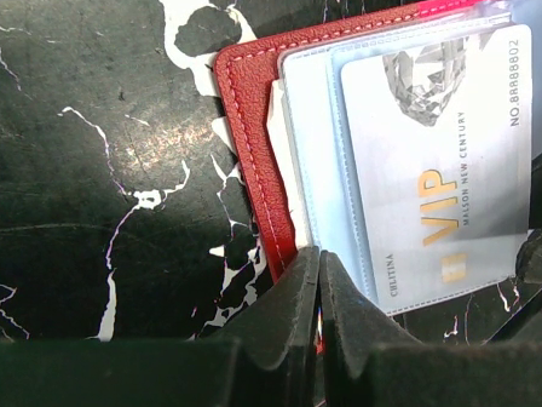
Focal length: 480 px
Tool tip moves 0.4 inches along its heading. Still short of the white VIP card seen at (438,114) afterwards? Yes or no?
yes
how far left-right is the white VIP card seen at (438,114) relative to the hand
I'd say 1.3 inches to the right.
